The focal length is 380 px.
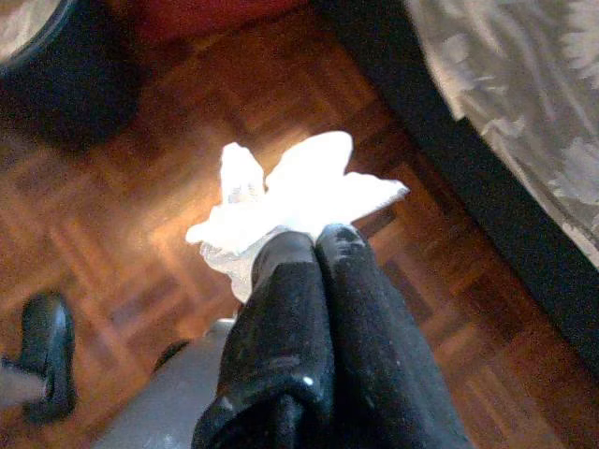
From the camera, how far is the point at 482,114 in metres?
0.452

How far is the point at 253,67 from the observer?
0.667 m

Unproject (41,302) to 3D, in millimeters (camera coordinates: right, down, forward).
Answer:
(-415, 135, 609)

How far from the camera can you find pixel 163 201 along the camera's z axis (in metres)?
0.643

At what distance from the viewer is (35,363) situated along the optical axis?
58.4cm

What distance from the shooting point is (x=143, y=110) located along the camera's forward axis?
0.649 m

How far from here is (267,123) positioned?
2.173 feet

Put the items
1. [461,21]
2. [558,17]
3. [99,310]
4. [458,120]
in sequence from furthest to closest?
[99,310], [458,120], [461,21], [558,17]

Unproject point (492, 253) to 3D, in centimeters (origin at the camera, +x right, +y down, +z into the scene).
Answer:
(35.3, 6.0, 67.6)

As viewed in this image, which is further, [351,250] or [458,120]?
[458,120]

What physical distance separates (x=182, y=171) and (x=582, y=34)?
55.3 centimetres

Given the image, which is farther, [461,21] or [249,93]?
[249,93]

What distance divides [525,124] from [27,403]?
31.17 inches

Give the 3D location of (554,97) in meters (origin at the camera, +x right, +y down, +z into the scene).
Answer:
(0.258, -0.122, 0.374)

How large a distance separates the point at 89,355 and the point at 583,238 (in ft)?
2.454

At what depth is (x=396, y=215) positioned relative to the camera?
671 mm

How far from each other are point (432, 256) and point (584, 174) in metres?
0.300

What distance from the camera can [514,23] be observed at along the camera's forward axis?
357 millimetres

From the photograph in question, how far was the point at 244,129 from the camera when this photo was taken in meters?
0.659

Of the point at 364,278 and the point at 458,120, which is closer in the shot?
the point at 364,278

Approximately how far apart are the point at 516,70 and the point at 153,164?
1.783ft

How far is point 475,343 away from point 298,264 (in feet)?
2.352

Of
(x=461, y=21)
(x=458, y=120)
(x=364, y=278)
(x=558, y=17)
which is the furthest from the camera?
(x=458, y=120)
